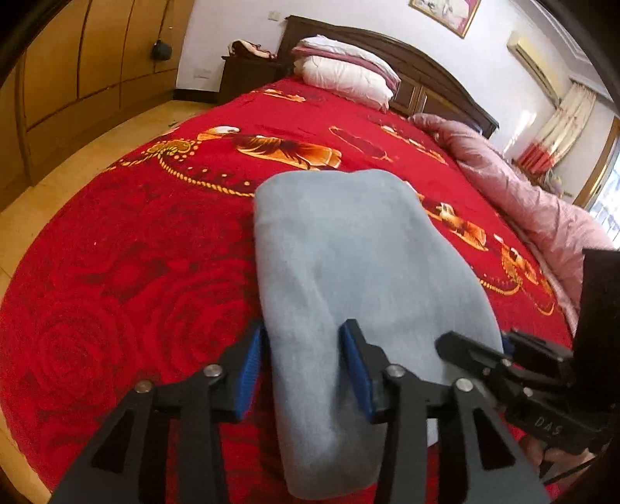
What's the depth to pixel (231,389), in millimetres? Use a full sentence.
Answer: Pixel (231,389) appears at a camera distance of 70 millimetres.
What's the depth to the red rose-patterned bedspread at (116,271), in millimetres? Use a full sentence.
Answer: The red rose-patterned bedspread at (116,271) appears at a camera distance of 122 millimetres.
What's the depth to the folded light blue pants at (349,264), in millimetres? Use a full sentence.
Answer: The folded light blue pants at (349,264) appears at a camera distance of 132 millimetres.
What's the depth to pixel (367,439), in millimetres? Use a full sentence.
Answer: Pixel (367,439) appears at a camera distance of 80 millimetres.
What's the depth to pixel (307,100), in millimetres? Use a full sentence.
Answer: Pixel (307,100) appears at a camera distance of 693 millimetres.
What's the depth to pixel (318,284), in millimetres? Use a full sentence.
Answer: Pixel (318,284) appears at a camera distance of 119 millimetres.
